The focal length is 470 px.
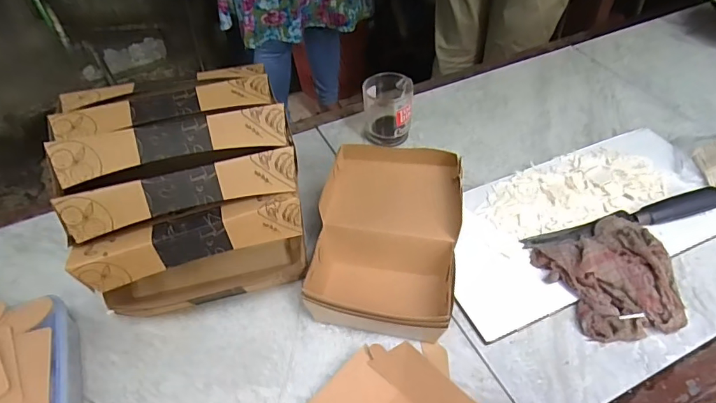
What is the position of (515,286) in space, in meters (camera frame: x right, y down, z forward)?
(0.167, 0.090, 0.502)

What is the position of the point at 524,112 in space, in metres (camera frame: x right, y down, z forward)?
(0.254, -0.135, 0.721)

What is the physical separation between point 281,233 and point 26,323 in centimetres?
25.7

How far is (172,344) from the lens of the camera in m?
0.48

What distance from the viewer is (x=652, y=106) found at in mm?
720

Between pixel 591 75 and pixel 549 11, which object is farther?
pixel 549 11

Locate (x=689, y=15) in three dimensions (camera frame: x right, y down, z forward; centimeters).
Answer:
(60.2, -33.7, 86.0)

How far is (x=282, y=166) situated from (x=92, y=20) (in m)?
1.57

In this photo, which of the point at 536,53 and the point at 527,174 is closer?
the point at 527,174

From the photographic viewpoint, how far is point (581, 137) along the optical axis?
675 mm

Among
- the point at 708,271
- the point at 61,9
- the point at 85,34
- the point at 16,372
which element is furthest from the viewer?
the point at 85,34

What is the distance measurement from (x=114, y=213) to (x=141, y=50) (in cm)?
157.8

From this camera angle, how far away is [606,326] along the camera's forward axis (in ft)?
1.50

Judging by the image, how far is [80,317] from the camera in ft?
1.65

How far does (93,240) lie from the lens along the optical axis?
0.37 meters

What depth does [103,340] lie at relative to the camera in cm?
48.4

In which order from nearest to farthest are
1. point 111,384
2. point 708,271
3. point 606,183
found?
1. point 111,384
2. point 708,271
3. point 606,183

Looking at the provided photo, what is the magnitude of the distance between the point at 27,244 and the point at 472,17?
911 mm

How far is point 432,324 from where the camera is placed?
431mm

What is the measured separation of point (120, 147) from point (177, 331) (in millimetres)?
216

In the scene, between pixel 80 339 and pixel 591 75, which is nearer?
pixel 80 339

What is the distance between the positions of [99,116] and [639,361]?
531 mm

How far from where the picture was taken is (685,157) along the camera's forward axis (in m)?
0.61
